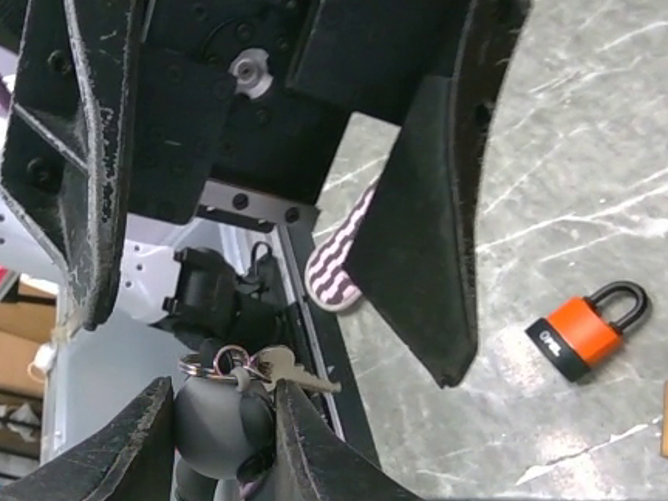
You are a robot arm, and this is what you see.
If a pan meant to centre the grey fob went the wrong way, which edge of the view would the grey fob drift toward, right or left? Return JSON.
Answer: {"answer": "left"}
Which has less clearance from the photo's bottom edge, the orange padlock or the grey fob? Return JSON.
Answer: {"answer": "the grey fob"}
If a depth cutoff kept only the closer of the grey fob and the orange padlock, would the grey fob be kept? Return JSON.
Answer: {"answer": "yes"}
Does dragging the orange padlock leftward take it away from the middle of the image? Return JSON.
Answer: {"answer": "no"}
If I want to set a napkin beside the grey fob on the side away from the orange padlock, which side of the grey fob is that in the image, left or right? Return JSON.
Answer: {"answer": "left"}
